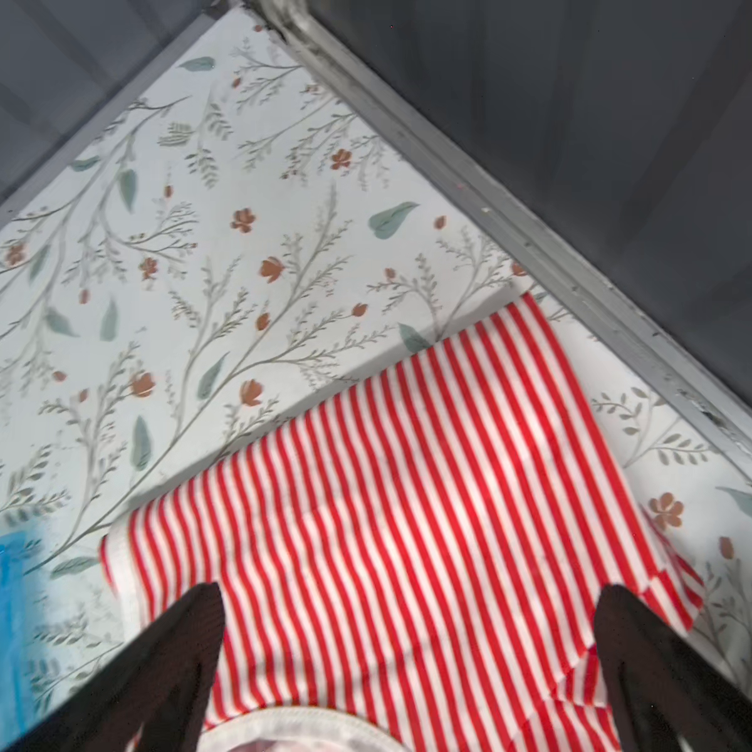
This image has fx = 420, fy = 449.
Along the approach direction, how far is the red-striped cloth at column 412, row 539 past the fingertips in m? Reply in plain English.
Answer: Estimated 0.099 m.
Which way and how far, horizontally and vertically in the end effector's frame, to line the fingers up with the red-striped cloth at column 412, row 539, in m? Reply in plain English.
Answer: You'd move 0.001 m to the left and 0.085 m down.
